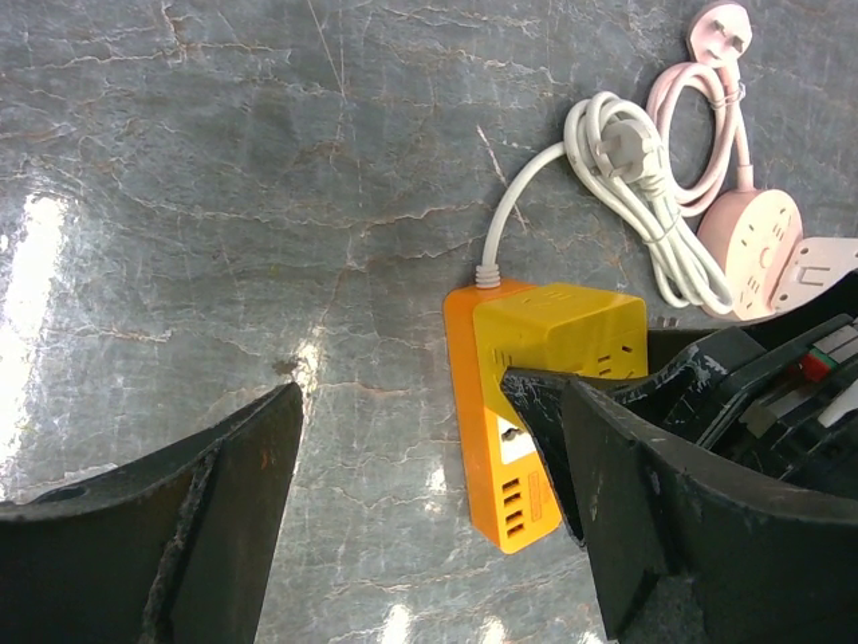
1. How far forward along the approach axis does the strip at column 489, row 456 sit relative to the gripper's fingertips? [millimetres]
47 mm
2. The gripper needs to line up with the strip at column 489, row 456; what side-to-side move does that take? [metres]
0.031 m to the right
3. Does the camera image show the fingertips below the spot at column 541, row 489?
no
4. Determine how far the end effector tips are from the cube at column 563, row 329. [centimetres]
8.9 cm
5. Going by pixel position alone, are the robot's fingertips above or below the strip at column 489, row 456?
above
